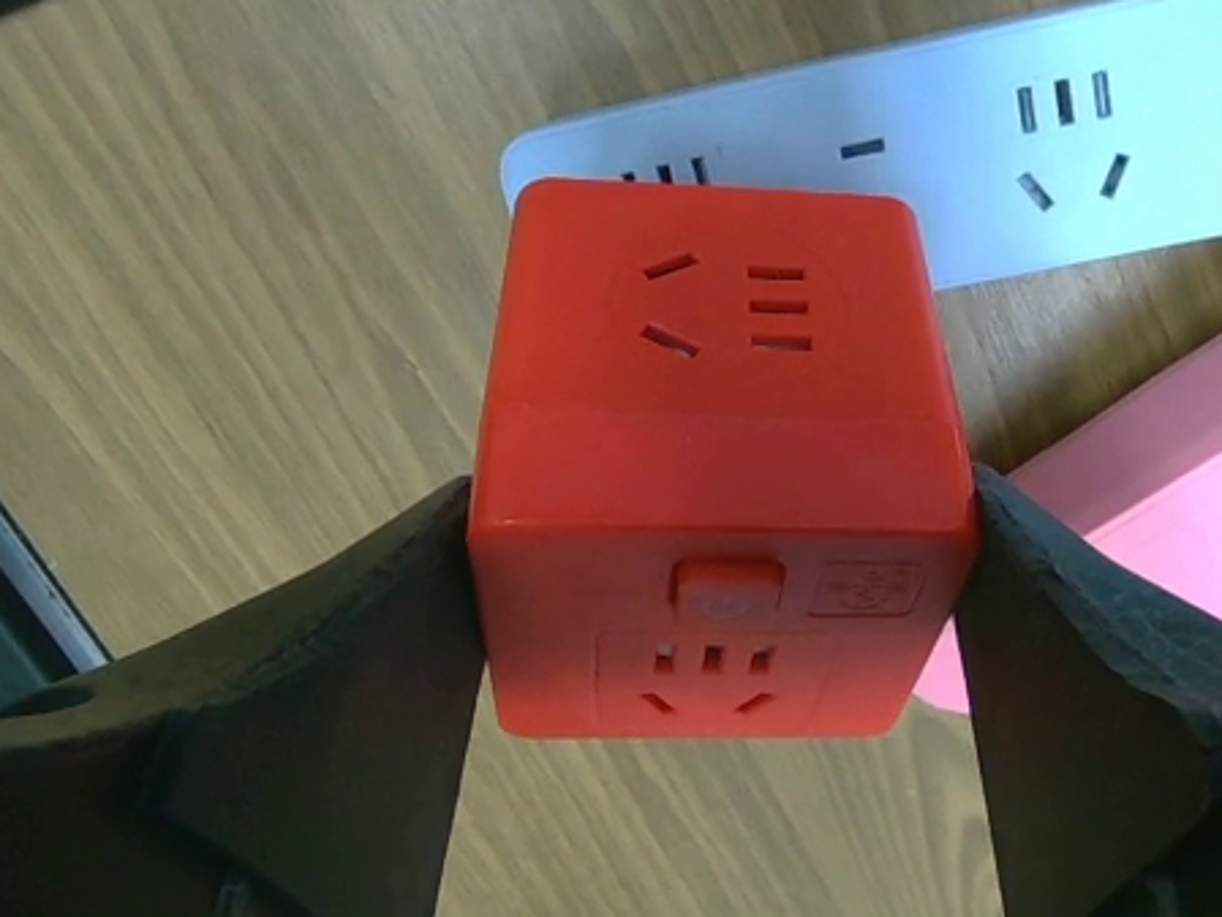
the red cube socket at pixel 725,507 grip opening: 0.06 meters
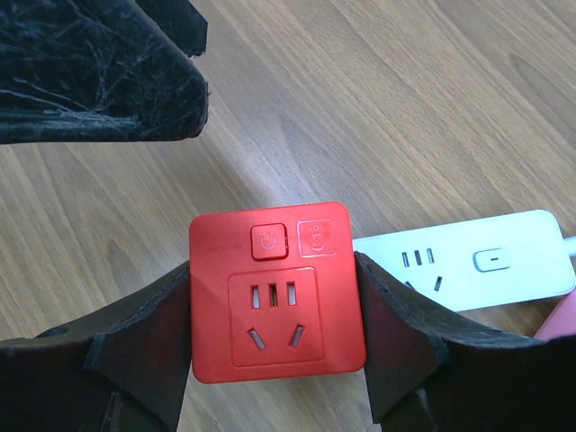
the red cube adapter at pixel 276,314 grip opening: 0.05 meters
